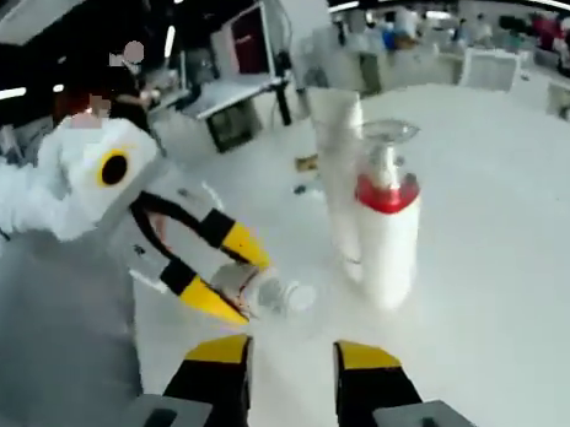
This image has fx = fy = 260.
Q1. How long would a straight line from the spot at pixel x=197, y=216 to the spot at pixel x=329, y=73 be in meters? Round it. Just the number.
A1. 3.9

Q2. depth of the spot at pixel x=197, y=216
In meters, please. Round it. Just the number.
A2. 0.2

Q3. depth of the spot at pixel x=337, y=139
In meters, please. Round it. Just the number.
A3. 0.2

